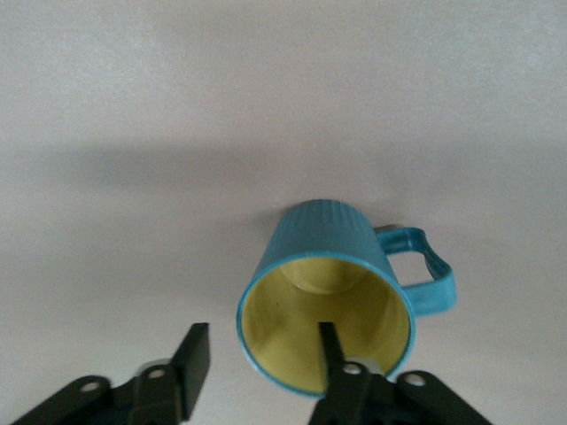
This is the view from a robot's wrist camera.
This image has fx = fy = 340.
The camera sees the looped side handle at pixel (433, 298) at a depth of 16.5 cm.
The nearer to the camera, of point (89, 191) and point (212, 399), is point (89, 191).
In the real scene, the looped side handle at pixel (433, 298) and point (89, 191) are separated by 24.2 cm, point to point.
Point (311, 395) has a depth from the camera of 17.0 cm.
In this image, the depth of point (47, 365) is roughly 32.0 cm.
The distance between the lens and point (59, 258) is 27.8 cm.
Point (85, 183) sits 25.2 cm from the camera.
